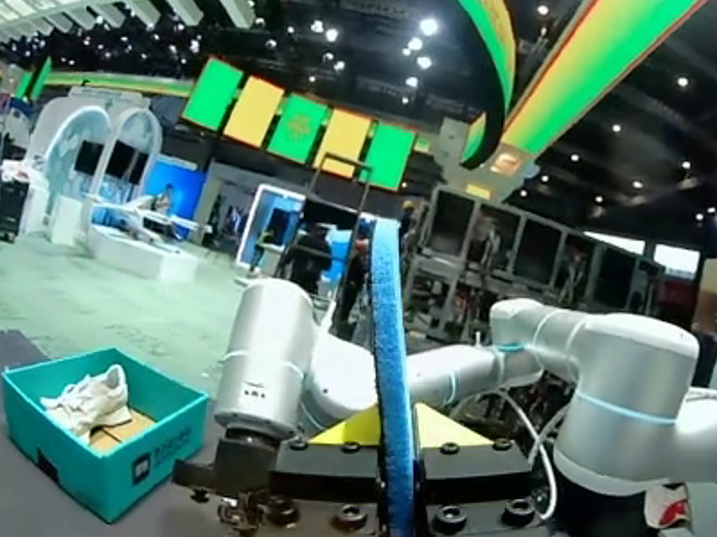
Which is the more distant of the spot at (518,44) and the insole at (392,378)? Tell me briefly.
The spot at (518,44) lies farther out.
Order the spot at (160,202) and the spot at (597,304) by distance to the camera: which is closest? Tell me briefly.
Pretty sure it's the spot at (597,304).
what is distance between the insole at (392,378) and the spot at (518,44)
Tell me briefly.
Straight line: 601 cm.
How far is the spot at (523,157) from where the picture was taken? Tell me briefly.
Roughly 632 cm from the viewpoint.
